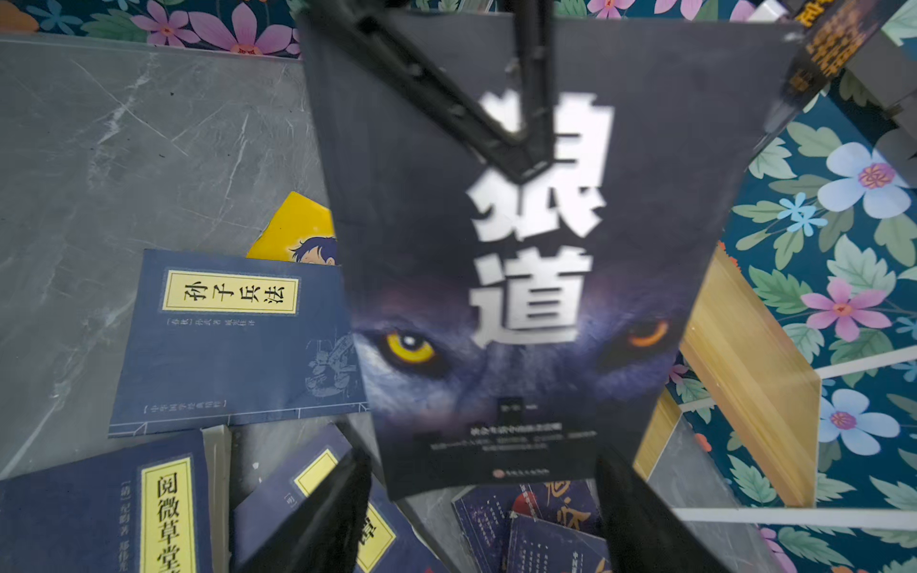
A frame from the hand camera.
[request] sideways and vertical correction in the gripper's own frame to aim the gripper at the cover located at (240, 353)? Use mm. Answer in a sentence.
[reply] The sideways and vertical offset from the gripper's axis to the cover located at (240, 353) is 199 mm to the left and 89 mm down.
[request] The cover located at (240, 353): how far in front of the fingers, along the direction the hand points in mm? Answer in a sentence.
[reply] The along-axis distance from the fingertips to the cover located at (240, 353) works out to 155 mm.
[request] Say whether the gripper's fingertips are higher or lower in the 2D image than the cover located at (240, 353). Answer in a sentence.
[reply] In the 2D image, the gripper's fingertips appear lower than the cover located at (240, 353).
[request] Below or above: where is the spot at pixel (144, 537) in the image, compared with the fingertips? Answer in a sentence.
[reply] The spot at pixel (144, 537) appears below the fingertips in the image.
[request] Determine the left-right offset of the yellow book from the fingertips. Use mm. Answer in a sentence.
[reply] To be in line with the yellow book, the fingertips should slide 187 mm to the left.
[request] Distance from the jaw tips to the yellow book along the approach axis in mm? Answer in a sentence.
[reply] The along-axis distance from the fingertips to the yellow book works out to 260 mm.
